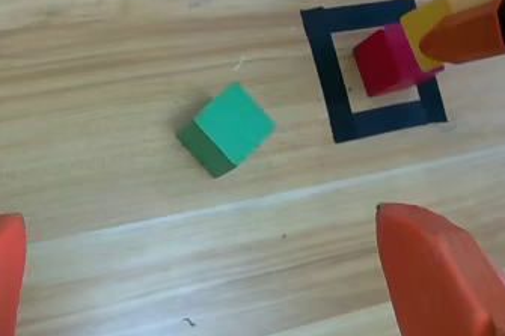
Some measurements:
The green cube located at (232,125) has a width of 50 millimetres.
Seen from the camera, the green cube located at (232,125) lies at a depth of 369 millimetres.
